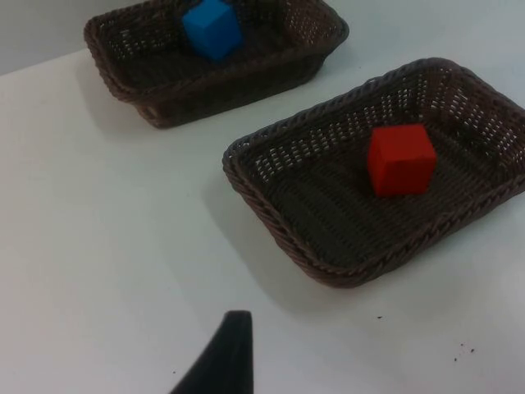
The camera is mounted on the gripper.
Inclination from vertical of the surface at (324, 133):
16°
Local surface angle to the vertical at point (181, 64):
90°
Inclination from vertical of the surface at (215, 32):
4°
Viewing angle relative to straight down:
42°
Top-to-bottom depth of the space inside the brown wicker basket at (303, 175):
5.1 cm
